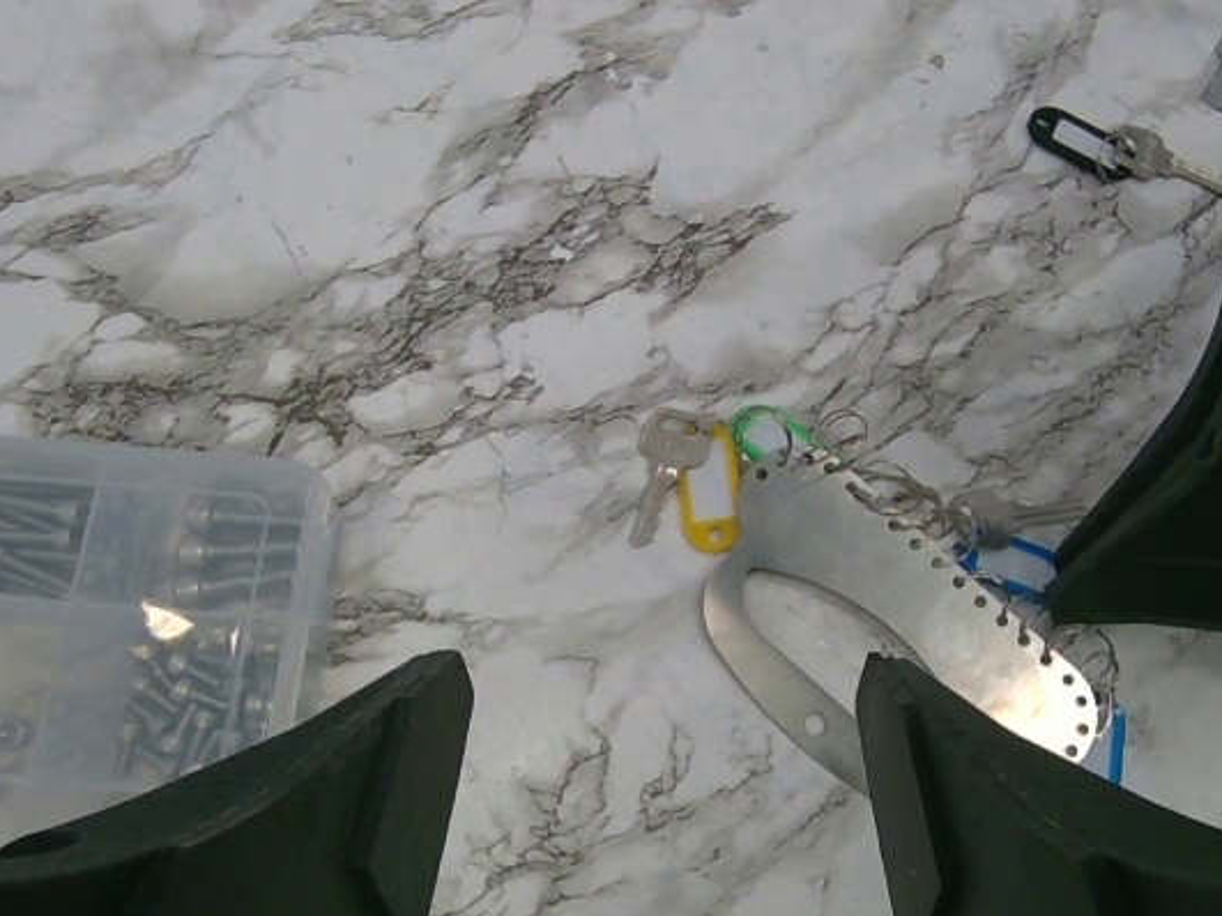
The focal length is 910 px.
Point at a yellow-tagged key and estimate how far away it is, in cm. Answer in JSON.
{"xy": [707, 489], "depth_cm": 32.7}
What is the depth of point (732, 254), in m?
0.353
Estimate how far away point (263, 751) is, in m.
0.101
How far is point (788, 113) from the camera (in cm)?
37.1
